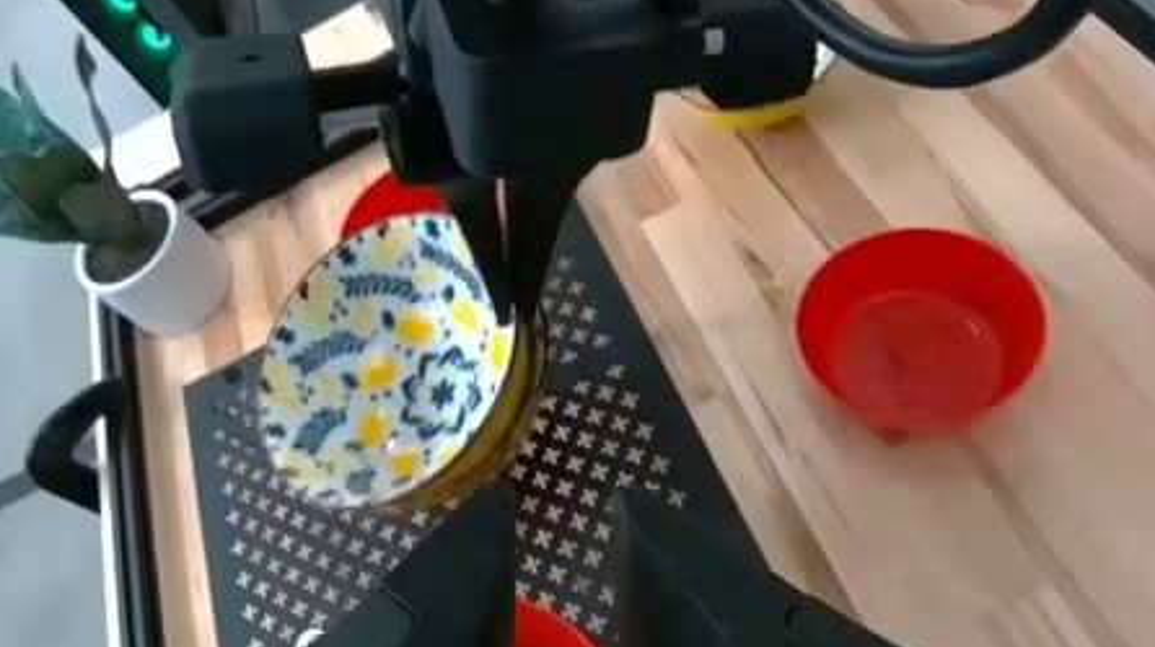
Q1. Let's figure out how wide the red mini bowl at (923, 311) is. A rough figure will do.
A1. 11 centimeters

Q2. Estimate depth: the red mini bowl at (923, 311). A rough figure will do.
A2. 49 centimeters

Q3. camera to the top floral bowl at (387, 350) distance pls
A rough figure will do.
A3. 36 centimeters

